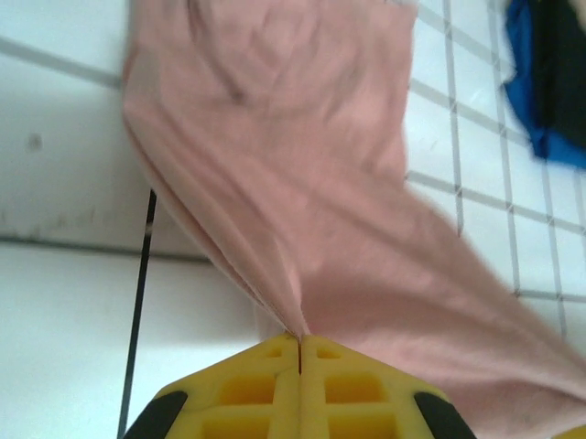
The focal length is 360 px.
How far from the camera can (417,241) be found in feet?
0.992

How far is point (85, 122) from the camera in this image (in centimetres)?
20.0

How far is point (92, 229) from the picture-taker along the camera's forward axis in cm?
19.3

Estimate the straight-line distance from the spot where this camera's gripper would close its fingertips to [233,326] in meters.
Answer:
0.139

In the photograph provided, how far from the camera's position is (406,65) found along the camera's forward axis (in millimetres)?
356

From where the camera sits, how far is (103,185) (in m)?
0.199

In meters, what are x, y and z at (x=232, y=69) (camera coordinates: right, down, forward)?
(-0.040, -0.105, 0.247)

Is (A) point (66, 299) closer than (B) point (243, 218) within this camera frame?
Yes

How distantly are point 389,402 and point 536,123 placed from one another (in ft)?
1.754

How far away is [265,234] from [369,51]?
211 mm

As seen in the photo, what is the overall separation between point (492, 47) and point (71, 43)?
0.490 meters

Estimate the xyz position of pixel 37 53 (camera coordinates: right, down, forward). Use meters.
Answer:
(-0.137, -0.091, 0.194)

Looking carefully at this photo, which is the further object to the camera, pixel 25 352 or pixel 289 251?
pixel 289 251

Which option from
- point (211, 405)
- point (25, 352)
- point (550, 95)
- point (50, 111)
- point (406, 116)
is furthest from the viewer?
point (550, 95)

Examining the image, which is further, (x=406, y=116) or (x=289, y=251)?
(x=406, y=116)

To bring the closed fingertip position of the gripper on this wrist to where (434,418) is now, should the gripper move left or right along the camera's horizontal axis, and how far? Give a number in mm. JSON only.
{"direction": "right", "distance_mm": 21}

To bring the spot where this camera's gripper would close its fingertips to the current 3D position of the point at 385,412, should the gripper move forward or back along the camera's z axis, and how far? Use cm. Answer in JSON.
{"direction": "back", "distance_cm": 3.5}

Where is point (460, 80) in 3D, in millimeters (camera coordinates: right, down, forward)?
(196, -164, 416)

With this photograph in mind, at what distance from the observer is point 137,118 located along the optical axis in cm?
20.7

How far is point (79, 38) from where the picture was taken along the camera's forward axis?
0.206 metres

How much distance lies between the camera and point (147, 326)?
0.655ft

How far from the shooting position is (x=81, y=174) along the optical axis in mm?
195

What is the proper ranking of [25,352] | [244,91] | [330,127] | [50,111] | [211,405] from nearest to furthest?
[211,405] < [25,352] < [50,111] < [244,91] < [330,127]

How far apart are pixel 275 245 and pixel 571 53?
0.531m

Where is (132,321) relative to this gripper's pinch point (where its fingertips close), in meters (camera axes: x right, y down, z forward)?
(-0.088, 0.020, 0.102)

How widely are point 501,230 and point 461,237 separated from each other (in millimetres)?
90

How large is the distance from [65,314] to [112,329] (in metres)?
0.024
